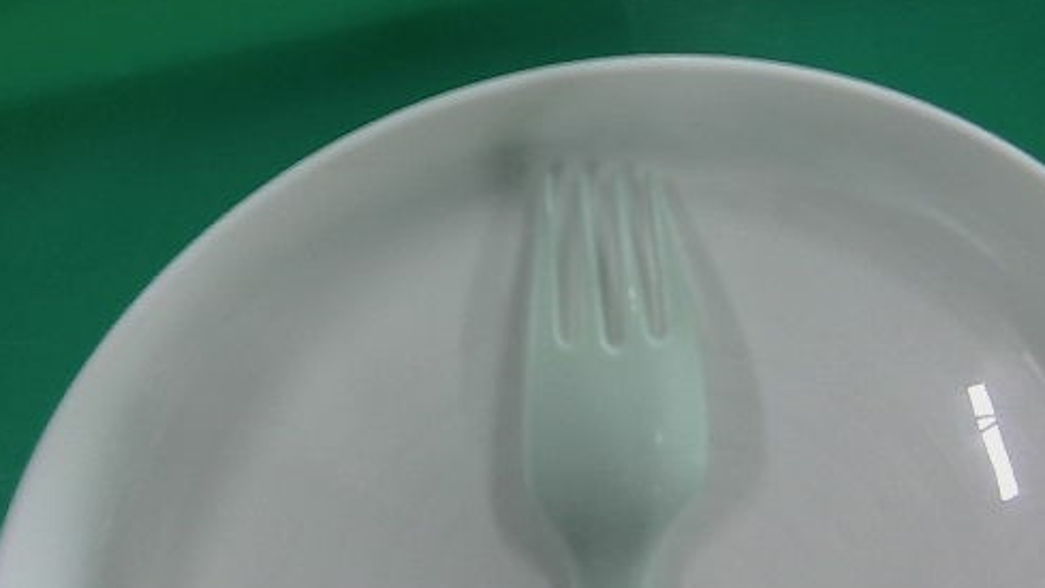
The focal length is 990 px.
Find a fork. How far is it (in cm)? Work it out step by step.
Location: (616, 426)
Edge pixels: (524, 434), (706, 434)
Size in the image = 706 - 524 = 182 px
Actual size ≈ 2.6 cm
Distance = focal length · actual size / size in the image = 990 · 2.6 / 182 = 14.1 cm
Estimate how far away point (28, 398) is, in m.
0.147
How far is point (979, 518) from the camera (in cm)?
14.7
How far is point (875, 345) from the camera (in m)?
0.148
